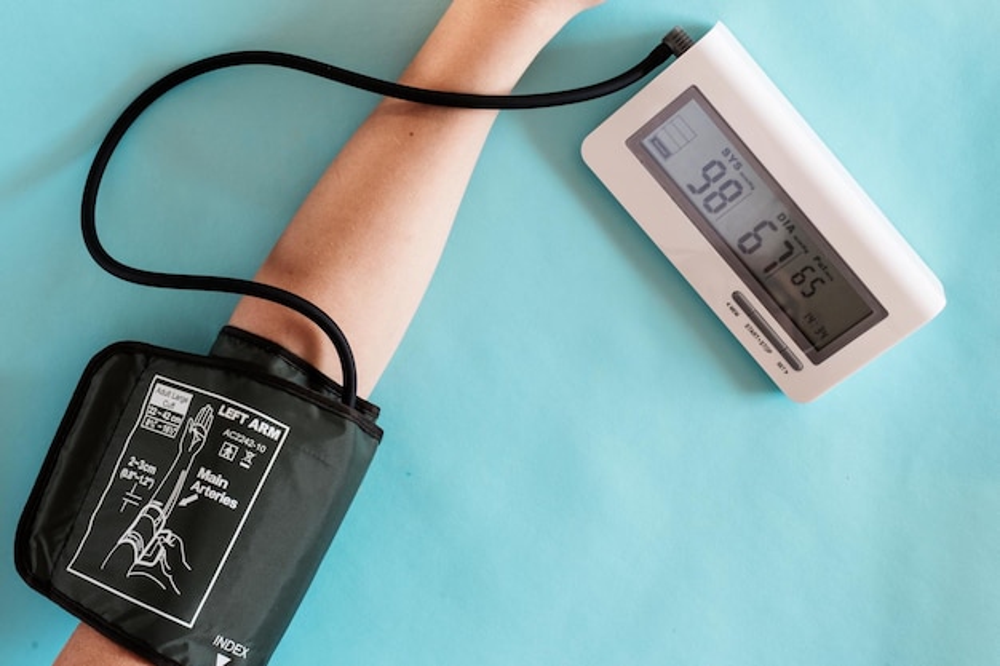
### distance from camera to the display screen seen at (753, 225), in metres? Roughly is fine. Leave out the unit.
0.50

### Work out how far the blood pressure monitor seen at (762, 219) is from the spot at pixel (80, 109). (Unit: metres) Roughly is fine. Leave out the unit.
0.26

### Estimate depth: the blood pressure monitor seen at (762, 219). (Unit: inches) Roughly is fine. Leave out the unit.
20

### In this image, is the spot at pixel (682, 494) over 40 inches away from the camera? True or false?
false

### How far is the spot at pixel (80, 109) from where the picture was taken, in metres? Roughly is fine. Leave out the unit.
0.51

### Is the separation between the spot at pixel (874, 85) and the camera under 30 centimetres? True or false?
false

